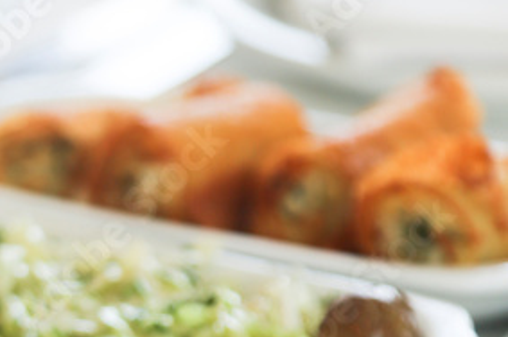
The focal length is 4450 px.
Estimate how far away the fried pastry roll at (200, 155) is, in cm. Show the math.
Edge pixels: (115, 134), (304, 133)
Real size: about 4.4 cm
Size in pixels = sqrt((304 - 115)^2 + (134 - 133)^2) = 189 px
Depth = focal length * real size / size in pixels = 4450 * 4.4 / 189 = 103.6 cm
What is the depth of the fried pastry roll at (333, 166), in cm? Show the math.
Edge pixels: (275, 239), (450, 68)
Real size: about 5.6 cm
Size in pixels = sqrt((450 - 275)^2 + (239 - 68)^2) = 245 px
Depth = focal length * real size / size in pixels = 4450 * 5.6 / 245 = 101.7 cm
